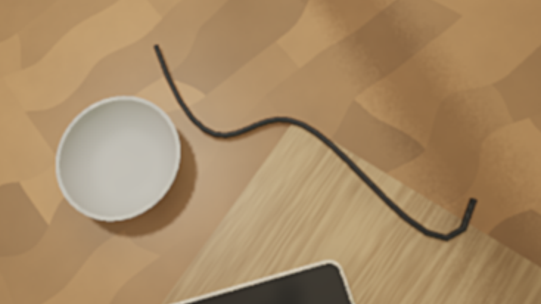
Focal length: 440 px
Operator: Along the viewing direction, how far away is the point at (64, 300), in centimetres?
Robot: 35.9 centimetres
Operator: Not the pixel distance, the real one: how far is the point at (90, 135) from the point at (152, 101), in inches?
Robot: 2.6 inches
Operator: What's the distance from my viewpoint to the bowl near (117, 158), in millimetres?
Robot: 392 millimetres
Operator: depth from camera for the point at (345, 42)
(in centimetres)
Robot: 42.3 centimetres
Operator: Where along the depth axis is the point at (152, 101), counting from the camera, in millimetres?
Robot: 412 millimetres
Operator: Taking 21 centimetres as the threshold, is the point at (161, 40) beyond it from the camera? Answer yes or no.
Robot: yes
